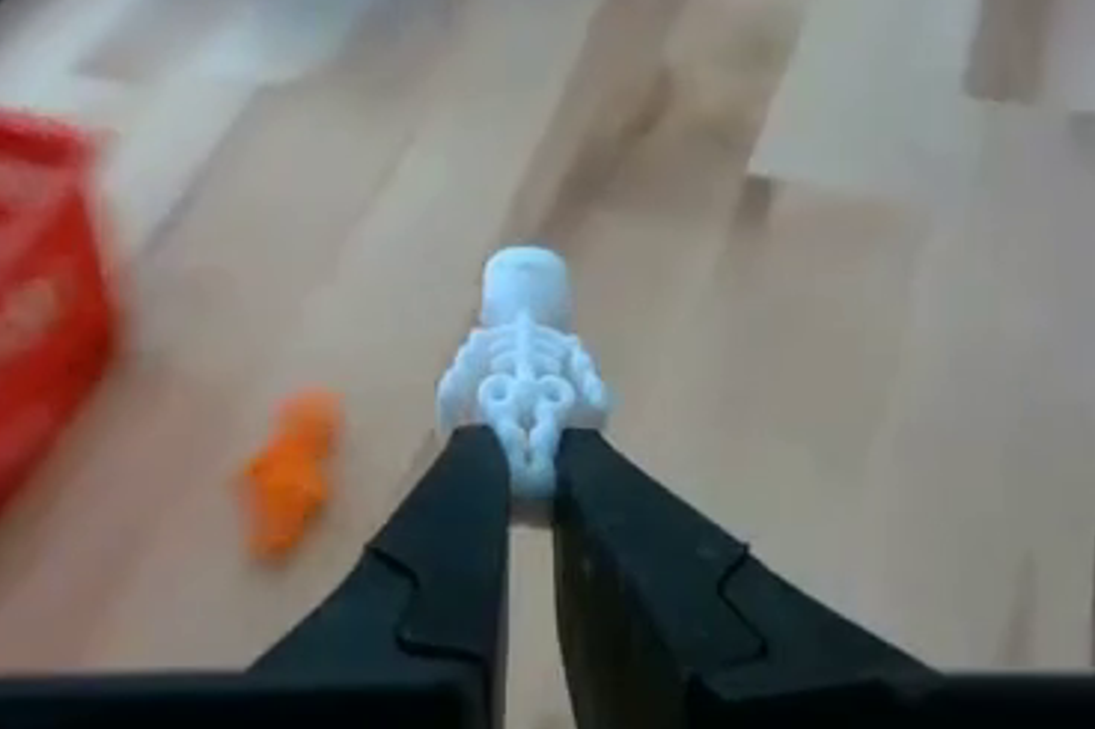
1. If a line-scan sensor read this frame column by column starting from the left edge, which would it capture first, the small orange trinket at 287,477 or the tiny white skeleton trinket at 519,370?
the small orange trinket
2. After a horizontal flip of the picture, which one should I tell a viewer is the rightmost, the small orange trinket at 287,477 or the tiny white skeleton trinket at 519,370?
the small orange trinket
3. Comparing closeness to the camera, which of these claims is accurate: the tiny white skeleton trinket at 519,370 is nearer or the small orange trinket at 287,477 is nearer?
the tiny white skeleton trinket is nearer
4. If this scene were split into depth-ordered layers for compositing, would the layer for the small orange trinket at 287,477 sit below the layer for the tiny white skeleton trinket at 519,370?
yes
